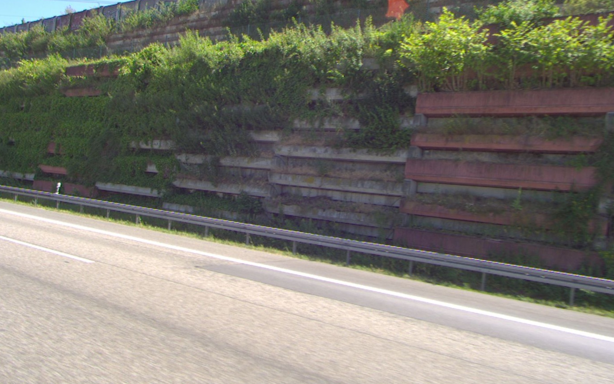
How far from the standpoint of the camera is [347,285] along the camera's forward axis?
10123 mm

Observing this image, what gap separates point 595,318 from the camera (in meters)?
9.64

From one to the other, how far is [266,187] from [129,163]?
29.7ft

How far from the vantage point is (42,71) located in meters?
29.0

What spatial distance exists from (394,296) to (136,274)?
510 cm

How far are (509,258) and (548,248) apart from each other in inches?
45.5

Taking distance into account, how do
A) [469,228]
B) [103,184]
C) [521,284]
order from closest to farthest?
[521,284], [469,228], [103,184]

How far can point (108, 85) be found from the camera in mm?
26260

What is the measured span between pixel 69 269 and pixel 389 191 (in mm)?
11934

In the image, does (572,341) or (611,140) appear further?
(611,140)

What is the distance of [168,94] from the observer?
23.5 metres

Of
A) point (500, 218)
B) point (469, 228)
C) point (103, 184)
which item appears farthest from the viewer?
point (103, 184)

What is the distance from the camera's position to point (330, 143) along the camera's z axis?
18.4 meters

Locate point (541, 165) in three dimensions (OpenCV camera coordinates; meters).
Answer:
(7.51, -0.81, 14.64)

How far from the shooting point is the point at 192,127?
73.7 ft

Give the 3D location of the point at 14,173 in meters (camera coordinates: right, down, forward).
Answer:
(-19.95, -1.20, 29.00)

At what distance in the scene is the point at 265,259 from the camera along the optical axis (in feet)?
41.2

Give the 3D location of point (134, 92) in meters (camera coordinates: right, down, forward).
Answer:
(-9.91, -5.47, 24.94)

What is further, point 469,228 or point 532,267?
point 469,228

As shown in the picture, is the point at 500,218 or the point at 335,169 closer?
the point at 500,218

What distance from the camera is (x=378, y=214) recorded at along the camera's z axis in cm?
1638

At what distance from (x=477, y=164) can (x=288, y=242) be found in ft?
24.3

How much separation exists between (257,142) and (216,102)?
3.53m
